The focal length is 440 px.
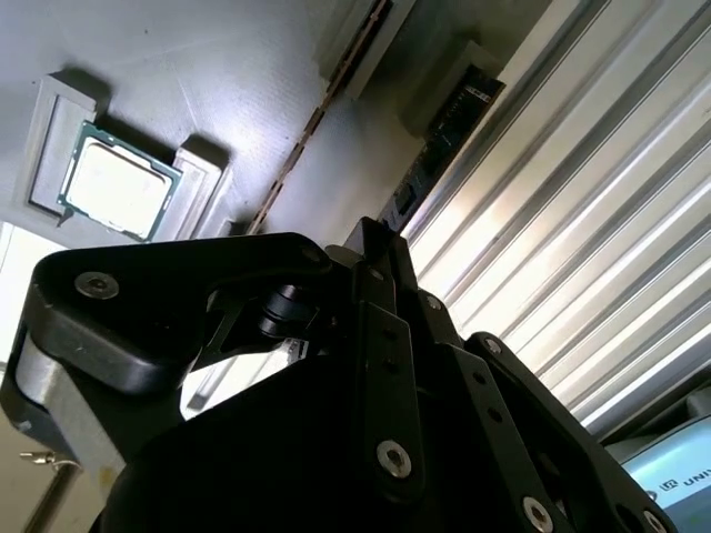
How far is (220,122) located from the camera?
168mm

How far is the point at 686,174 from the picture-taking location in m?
0.195

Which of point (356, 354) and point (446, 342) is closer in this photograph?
point (356, 354)

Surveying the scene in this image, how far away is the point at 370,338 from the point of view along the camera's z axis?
8.5 cm

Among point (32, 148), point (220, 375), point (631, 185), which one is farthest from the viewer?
point (220, 375)

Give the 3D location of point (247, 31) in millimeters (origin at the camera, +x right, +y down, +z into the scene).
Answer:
(-37, -82, 152)

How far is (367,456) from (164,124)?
0.153 meters

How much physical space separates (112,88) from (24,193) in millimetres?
54

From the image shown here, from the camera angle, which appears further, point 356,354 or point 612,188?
point 612,188

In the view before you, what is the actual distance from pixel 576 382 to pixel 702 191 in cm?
12.4

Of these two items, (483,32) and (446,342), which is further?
(483,32)

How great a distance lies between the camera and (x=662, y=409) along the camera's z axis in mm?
278

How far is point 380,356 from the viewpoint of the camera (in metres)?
0.082

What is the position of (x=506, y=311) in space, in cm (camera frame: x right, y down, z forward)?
(8.0, 2.4, 23.1)

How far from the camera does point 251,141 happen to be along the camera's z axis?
0.172 metres

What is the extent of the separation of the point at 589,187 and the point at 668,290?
0.083 metres

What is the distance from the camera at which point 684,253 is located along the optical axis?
0.217 meters

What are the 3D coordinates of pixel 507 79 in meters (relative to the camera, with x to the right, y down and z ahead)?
(0.060, -0.073, 0.170)

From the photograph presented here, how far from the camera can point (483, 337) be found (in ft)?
0.383

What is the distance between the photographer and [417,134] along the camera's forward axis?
174 mm

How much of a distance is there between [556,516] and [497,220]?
0.508 ft

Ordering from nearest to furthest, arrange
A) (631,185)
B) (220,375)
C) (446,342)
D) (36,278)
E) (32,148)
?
1. (36,278)
2. (446,342)
3. (32,148)
4. (631,185)
5. (220,375)

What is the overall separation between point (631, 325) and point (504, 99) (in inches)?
5.95
